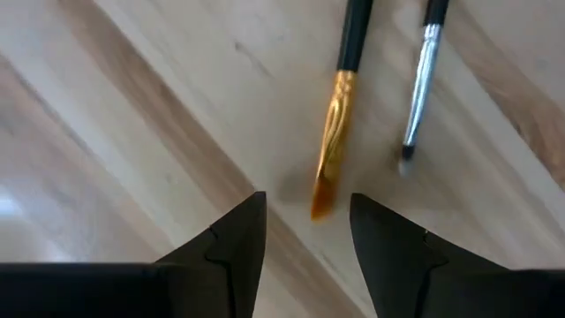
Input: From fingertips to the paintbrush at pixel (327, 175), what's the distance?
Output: That's about 1.5 cm.
